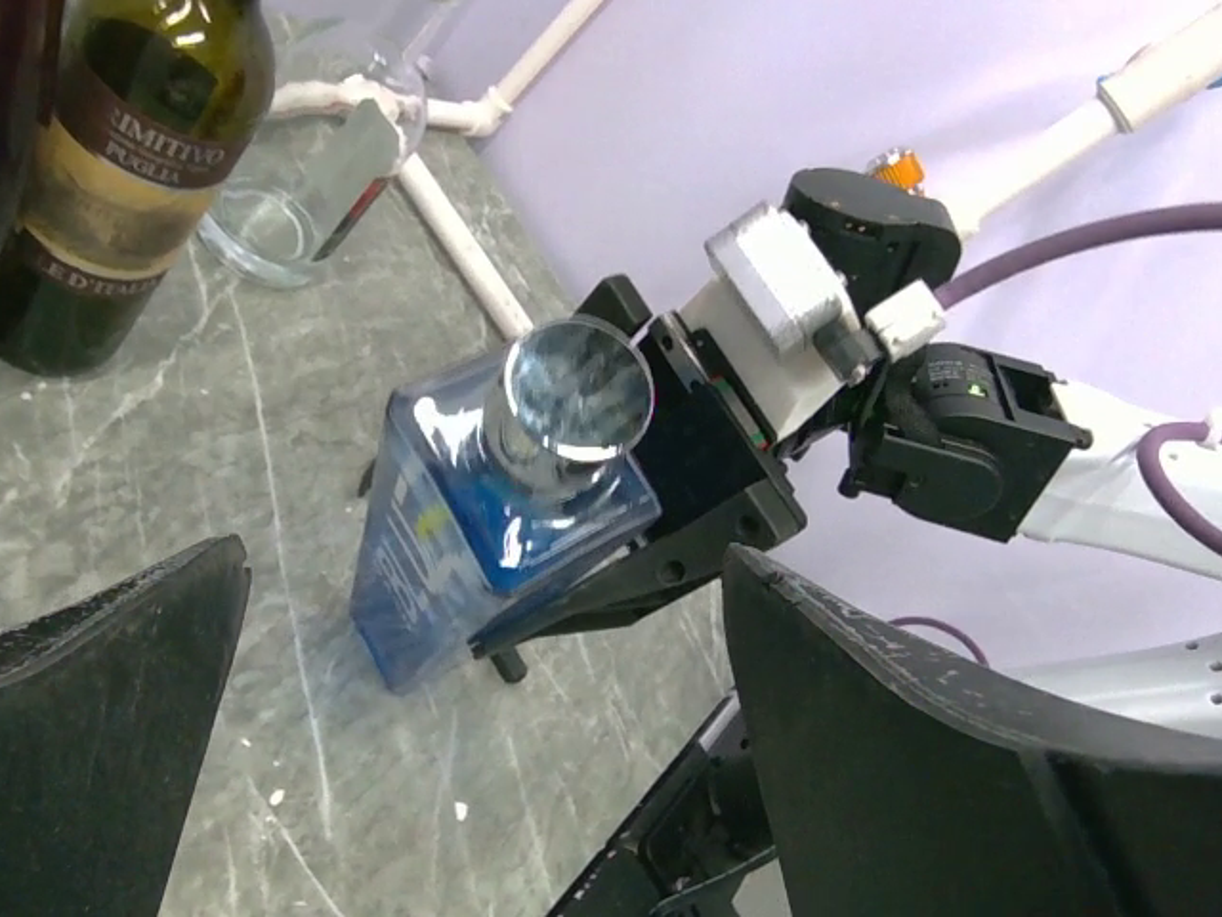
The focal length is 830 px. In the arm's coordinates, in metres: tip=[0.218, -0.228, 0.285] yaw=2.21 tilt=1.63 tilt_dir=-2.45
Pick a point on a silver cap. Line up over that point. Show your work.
Silver cap: pixel (569, 396)
Going straight down, the gripper lands at: (29, 896)
Gap right in the picture ≈ 0.012 m
Gap up in the picture ≈ 0.043 m
Picture right, in the arm's axes = (cos(yaw), sin(yaw)) = (cos(2.21), sin(2.21)) = (-0.597, 0.803)
Picture up, in the arm's axes = (-sin(yaw), cos(yaw)) = (-0.803, -0.597)
Move = gap right × picture right + gap up × picture up = 0.012 × (-0.597, 0.803) + 0.043 × (-0.803, -0.597) = (-0.042, -0.016) m
New position = tip + move = (0.218, -0.228) + (-0.042, -0.016) = (0.176, -0.244) m
Distance to move = √((-0.042)² + (-0.016)²) = 0.045 m
Lined up before moving (within 0.02 m)? 0.045 ≥ 0.02, so no
